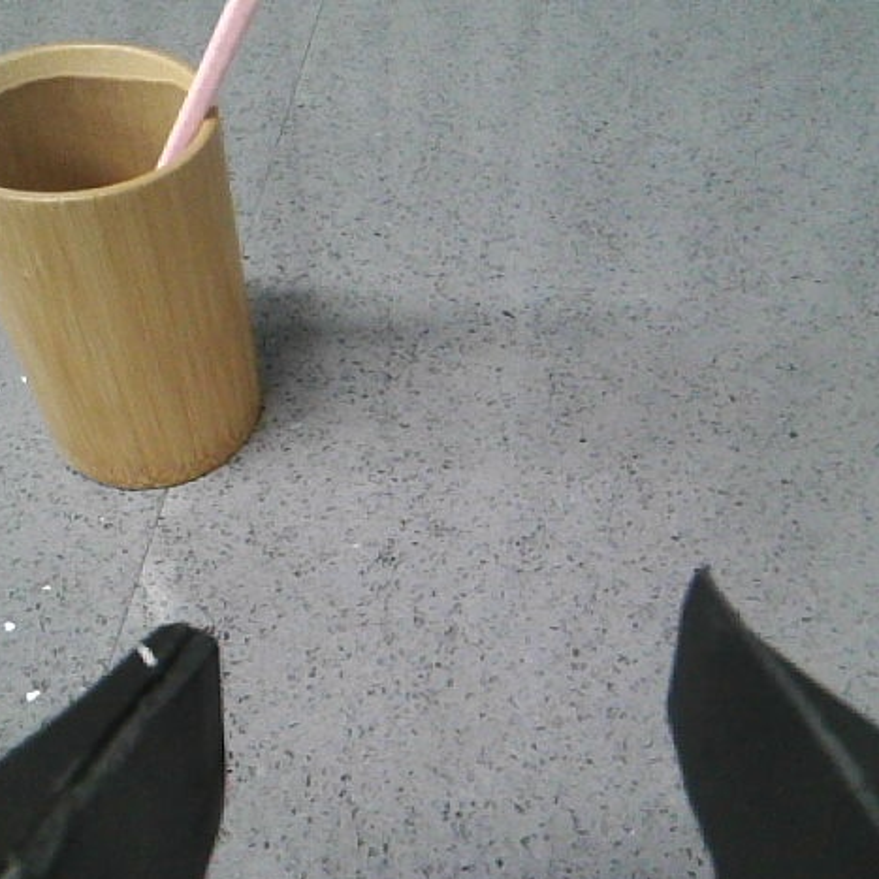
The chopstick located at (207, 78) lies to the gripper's left.
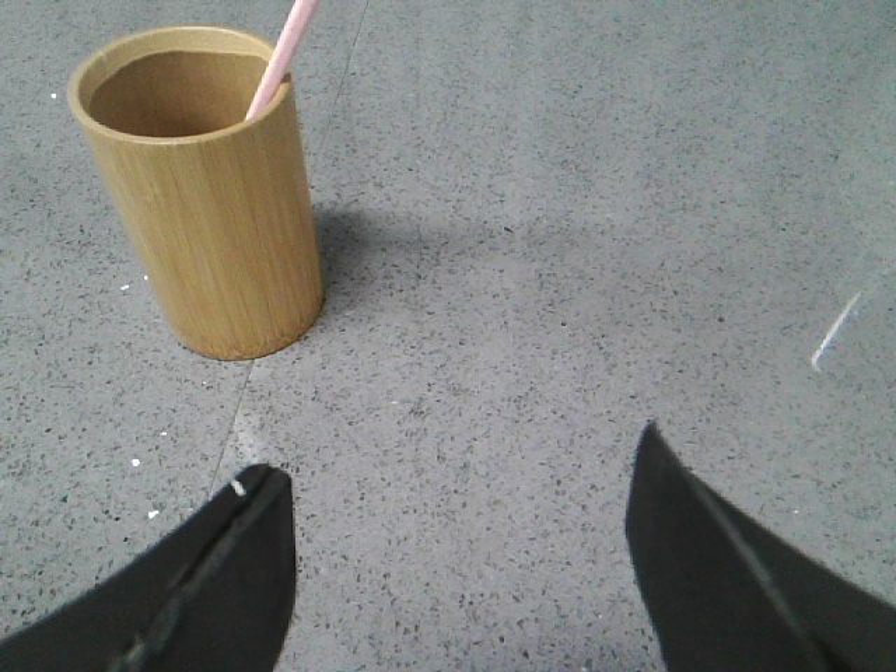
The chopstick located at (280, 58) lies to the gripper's left.
